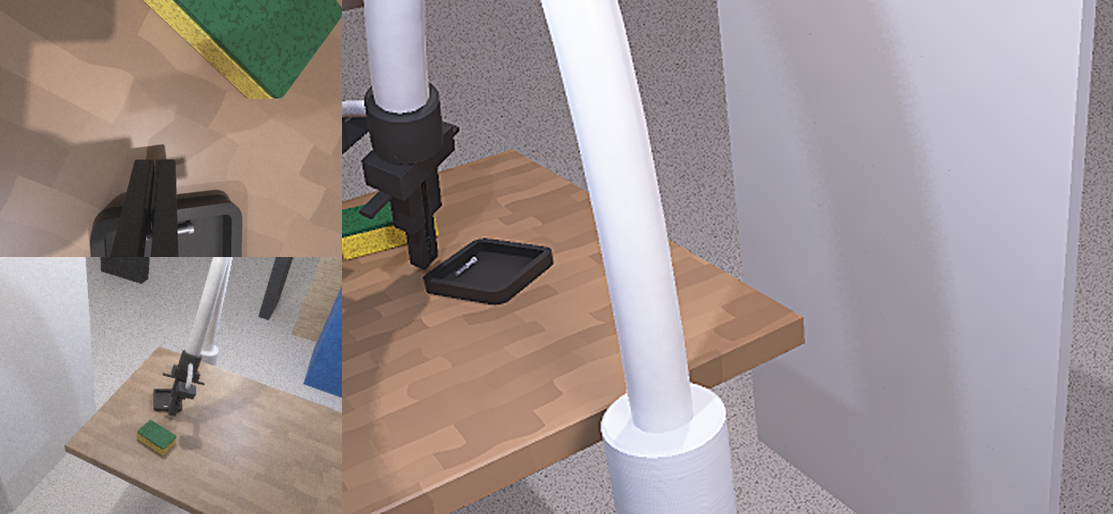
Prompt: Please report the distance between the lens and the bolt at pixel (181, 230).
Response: 145 millimetres

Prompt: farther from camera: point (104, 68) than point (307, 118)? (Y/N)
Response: N

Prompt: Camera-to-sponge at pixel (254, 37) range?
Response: 117 millimetres

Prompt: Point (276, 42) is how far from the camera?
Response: 120 millimetres

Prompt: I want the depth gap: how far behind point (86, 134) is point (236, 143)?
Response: 24 millimetres

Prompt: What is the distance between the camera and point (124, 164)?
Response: 140 millimetres

